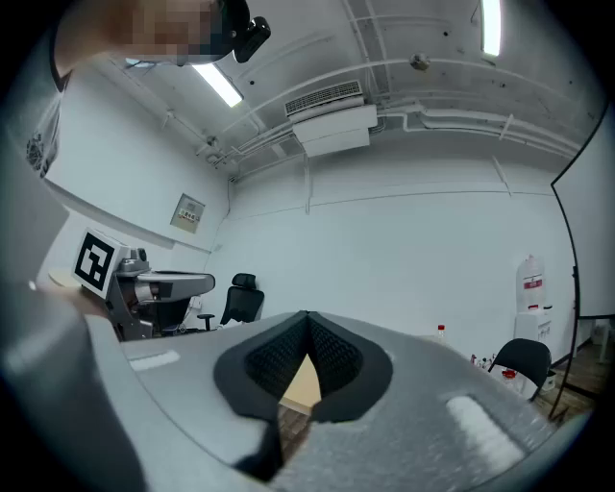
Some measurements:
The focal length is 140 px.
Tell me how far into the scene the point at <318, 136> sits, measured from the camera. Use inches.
about 58.4 inches

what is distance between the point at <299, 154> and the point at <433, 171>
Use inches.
about 69.1 inches

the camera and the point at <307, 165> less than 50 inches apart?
nope

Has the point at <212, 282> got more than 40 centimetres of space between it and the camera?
nope

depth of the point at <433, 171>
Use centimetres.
about 122.9 centimetres

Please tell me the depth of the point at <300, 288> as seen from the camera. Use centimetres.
about 148.1 centimetres

